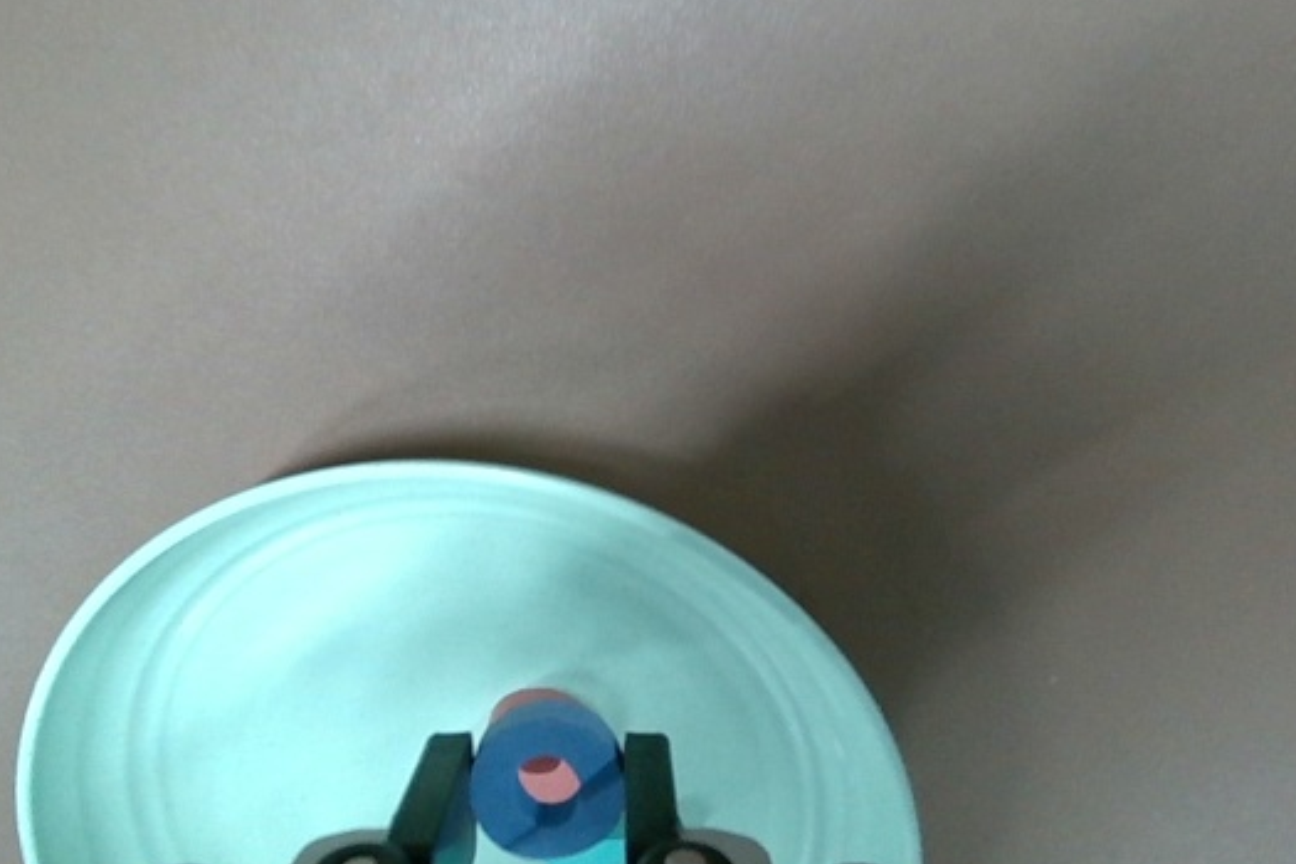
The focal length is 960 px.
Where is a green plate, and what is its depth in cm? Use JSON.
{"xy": [238, 702], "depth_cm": 22.0}
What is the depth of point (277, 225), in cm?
19.3
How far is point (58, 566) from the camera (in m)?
0.220
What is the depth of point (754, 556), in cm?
20.8
